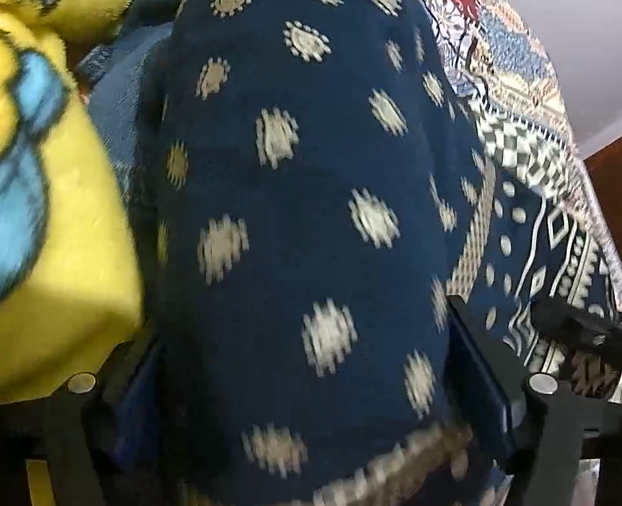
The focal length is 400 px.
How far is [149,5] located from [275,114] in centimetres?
10.7

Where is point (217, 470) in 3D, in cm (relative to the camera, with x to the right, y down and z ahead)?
(-1.8, 4.3, 6.8)

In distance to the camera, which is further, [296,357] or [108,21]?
[108,21]

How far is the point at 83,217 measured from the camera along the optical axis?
0.08m

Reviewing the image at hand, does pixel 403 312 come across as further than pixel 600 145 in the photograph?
No

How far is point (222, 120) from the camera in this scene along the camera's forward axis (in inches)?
3.03

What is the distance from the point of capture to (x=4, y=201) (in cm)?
6.6

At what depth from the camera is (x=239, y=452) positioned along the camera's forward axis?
2.61 inches

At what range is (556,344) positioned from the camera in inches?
7.24

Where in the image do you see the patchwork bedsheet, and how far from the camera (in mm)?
(501, 42), 399 mm

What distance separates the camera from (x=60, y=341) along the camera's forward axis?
3.11 inches

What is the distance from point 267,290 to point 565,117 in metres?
0.47

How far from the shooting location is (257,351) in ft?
0.23

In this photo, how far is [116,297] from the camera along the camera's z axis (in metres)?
0.09

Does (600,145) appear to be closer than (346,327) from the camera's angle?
No

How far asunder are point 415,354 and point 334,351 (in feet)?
0.06

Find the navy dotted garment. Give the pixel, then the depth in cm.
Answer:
(312, 146), 7.4 cm

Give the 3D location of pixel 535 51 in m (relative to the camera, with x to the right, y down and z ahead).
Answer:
(0.306, -0.261, 0.427)

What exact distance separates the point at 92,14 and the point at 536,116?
1.352 feet
